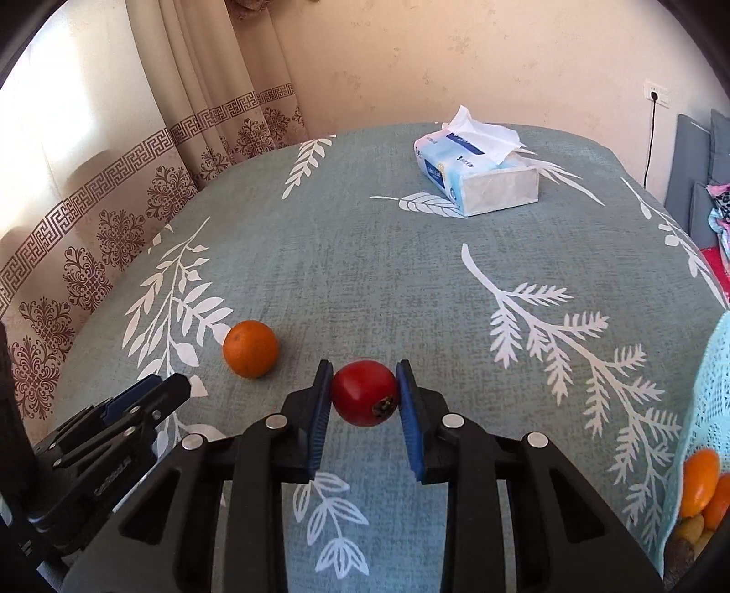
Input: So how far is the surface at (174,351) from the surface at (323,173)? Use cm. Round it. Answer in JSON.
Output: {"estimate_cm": 30}
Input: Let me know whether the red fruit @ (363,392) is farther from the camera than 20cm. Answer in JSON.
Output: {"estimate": false}
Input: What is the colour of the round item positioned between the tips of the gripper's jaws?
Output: Red
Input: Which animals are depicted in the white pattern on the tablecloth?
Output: None; the pattern depicts leaves.
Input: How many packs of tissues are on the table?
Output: One
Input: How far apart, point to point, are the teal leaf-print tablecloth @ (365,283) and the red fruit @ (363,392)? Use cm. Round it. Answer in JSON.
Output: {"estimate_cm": 12}
